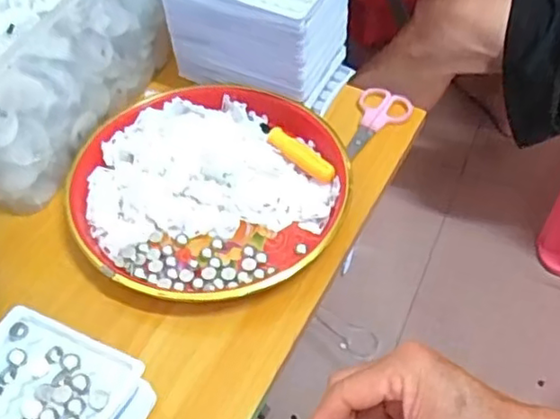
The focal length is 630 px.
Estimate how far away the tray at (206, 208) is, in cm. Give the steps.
Opposite edges: (66, 194), (347, 194)
Actual span ~ 22.8 cm
Apparent span = 347 - 66 = 281 px
Distance from the camera = focal length * actual span / apparent span = 630 * 22.8 / 281 = 51.1 cm
